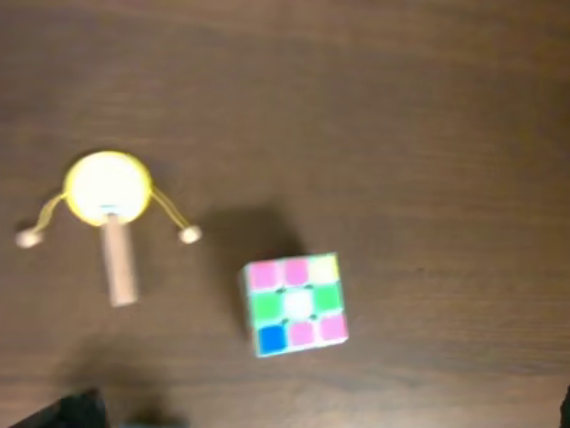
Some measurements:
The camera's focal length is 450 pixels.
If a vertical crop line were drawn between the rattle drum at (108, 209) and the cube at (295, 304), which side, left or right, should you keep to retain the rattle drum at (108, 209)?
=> left
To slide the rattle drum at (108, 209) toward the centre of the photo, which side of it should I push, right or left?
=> left
